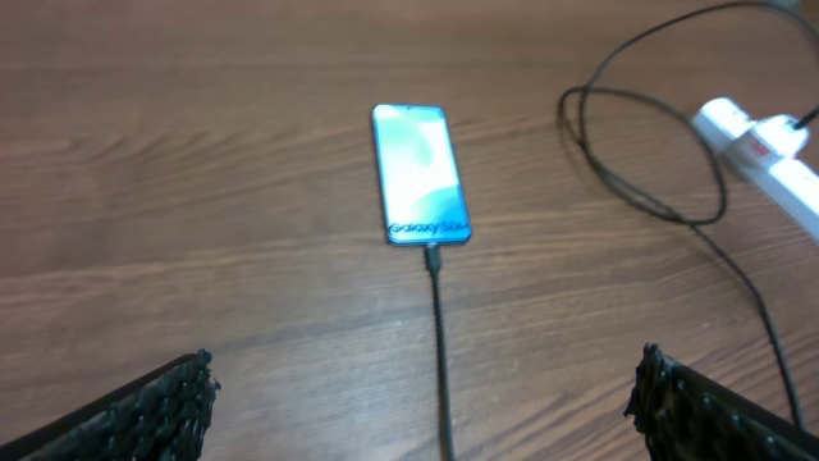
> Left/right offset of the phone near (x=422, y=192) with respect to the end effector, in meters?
About 0.011 m to the right.
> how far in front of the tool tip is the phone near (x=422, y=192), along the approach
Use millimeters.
286 mm or so.
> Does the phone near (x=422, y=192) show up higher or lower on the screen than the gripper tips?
In the picture, the phone near (x=422, y=192) appears higher than the gripper tips.
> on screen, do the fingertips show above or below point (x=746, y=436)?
The fingertips appear above point (x=746, y=436) in the picture.
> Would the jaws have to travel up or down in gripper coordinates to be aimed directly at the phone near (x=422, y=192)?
Go down.
